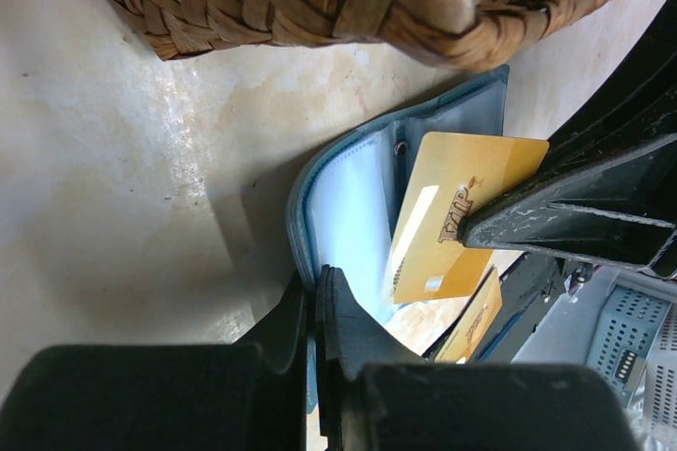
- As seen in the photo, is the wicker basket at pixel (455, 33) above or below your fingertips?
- Above
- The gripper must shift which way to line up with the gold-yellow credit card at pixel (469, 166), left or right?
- Right
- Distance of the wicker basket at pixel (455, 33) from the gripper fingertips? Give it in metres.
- Approx. 0.115 m
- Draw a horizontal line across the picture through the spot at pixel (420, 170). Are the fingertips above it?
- No
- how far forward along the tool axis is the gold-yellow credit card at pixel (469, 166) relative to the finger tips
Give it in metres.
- Approx. 0.038 m
